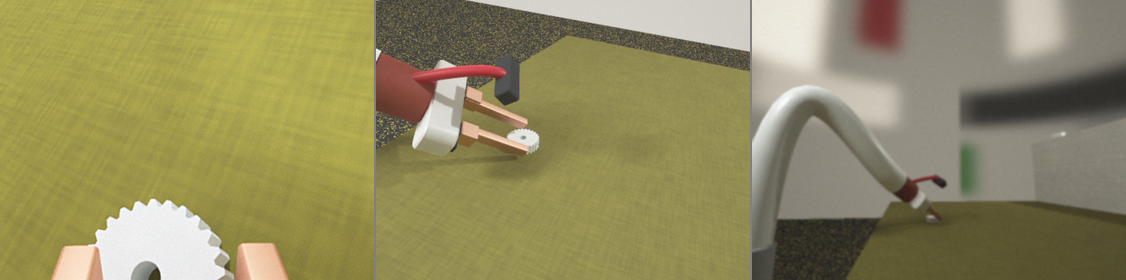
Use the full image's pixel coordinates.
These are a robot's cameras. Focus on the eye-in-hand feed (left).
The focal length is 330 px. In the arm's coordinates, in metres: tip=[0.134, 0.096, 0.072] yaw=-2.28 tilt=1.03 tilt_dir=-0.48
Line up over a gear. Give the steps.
Gear: at (174, 256)
Going straight down, the gripper lands at: (176, 264)
Error right in the image ≈ -0.001 m
Error up in the image ≈ 0.002 m
Image right, in the arm's axes = (cos(yaw), sin(yaw)) = (cos(-2.28), sin(-2.28)) = (-0.651, -0.759)
Image up, in the arm's axes = (-sin(yaw), cos(yaw)) = (0.759, -0.651)
Move = error right × image right + error up × image up = -0.001 × (-0.651, -0.759) + 0.002 × (0.759, -0.651) = (0.002, -0.001) m
Goal = tip + move = (0.134, 0.096) + (0.002, -0.001) = (0.136, 0.095) m
Distance to move = √(0.002² + (-0.001)²) = 0.002 m
Already lined up (within 0.02 m)? 0.002 < 0.02, so yes
